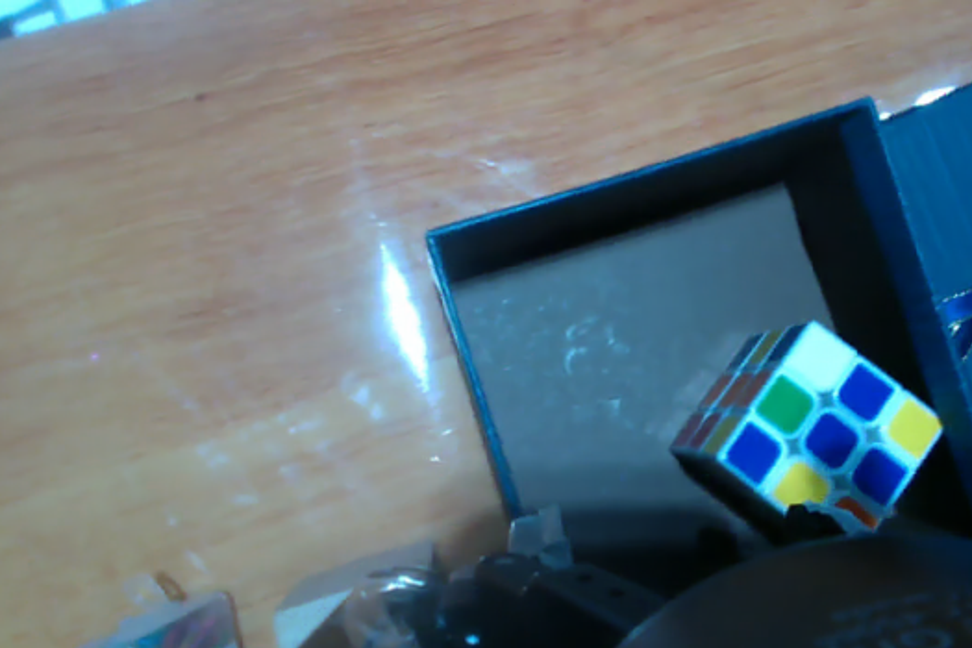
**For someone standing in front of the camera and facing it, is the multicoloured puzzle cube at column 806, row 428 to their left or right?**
Left.

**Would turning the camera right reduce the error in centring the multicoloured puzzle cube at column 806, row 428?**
Yes.

